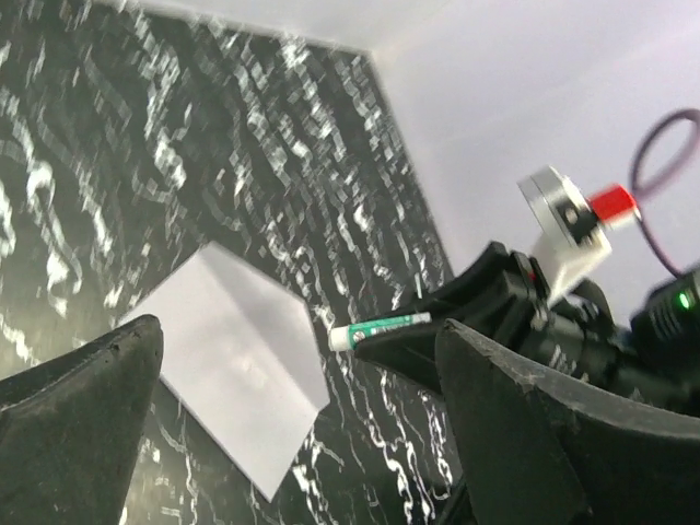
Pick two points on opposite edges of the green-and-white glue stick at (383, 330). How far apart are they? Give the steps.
True span ≈ 7.5 cm
Edge pixels: (330, 341), (429, 321)
Span in the image = √((429 - 330)² + (341 - 321)²) = 101 px
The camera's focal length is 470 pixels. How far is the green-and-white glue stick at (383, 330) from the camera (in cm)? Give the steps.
Depth = focal length × true span / span in the image = 470 × 7.5 / 101 = 34.9 cm
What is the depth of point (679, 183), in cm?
69.0
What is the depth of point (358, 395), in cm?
58.1
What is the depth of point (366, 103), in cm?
82.0
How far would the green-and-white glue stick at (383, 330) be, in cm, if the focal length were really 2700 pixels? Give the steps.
Depth = focal length × true span / span in the image = 2700 × 7.5 / 101 = 200.5 cm
